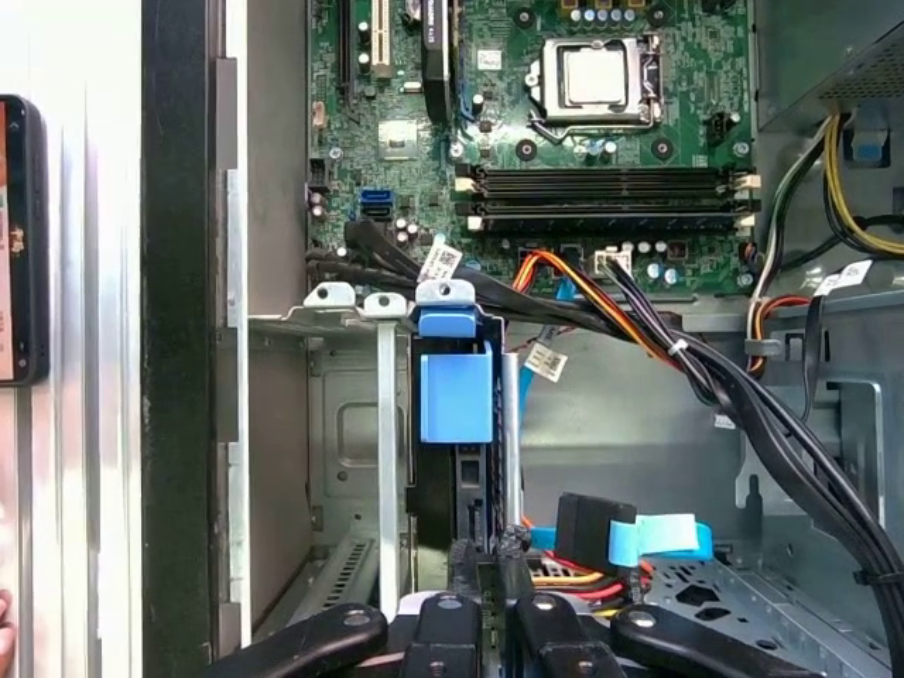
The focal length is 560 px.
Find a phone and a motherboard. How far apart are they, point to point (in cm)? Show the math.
Phone: pixel (23, 168), depth: about 31.5 cm
Motherboard: pixel (506, 127), depth: about 30.7 cm
Difference across the image: about 27.5 cm
Depth difference = 31.5 - 30.7 = 0.8 cm
Total distance = sqrt(difference across the image^2 + depth difference^2) = sqrt(27.5^2 + 0.8^2) = 27.5 cm
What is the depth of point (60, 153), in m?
0.326
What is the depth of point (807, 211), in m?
0.312
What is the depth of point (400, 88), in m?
0.308
